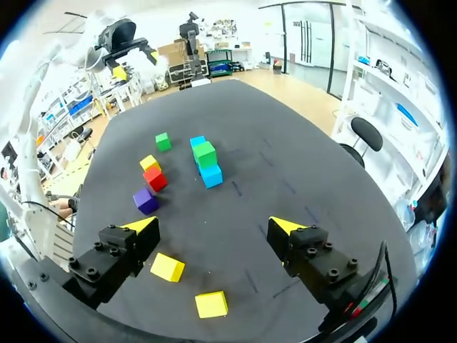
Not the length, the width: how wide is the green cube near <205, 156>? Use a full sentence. Side to side, the width of the green cube near <205, 156> is about 3.2 cm.
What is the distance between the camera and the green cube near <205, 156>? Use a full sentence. The z-distance from the camera to the green cube near <205, 156> is 23.4 cm.
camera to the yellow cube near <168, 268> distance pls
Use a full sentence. The distance from the camera to the yellow cube near <168, 268> is 14.4 cm.
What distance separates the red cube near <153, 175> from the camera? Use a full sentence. The red cube near <153, 175> has a depth from the camera of 25.2 cm.
